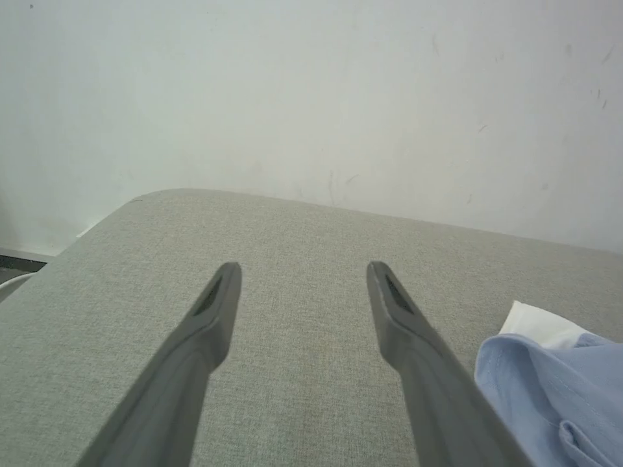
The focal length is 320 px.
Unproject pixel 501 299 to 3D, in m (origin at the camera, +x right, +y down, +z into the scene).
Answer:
(0.181, 0.063, 0.302)

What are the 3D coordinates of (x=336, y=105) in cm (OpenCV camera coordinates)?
(4.1, -21.8, 53.4)

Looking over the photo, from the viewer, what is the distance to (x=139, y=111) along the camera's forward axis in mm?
579

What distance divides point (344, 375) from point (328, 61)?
0.461 m

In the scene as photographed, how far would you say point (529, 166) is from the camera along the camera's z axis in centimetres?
55.5

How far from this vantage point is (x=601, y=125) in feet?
1.643

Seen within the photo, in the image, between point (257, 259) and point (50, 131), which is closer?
point (257, 259)

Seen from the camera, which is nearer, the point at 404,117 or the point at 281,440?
the point at 281,440

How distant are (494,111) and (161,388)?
0.601 meters

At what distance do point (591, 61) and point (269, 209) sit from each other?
1.746 feet

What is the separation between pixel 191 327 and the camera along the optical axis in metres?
0.077

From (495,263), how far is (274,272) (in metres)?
0.251

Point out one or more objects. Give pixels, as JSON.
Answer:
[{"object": "garment", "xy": [603, 396]}]

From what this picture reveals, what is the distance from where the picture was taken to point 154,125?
0.592m

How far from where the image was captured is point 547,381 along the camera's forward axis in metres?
0.205

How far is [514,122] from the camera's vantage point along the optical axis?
1.690 feet

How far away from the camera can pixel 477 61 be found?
1.539 ft

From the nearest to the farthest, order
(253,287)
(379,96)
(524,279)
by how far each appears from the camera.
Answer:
(253,287)
(524,279)
(379,96)
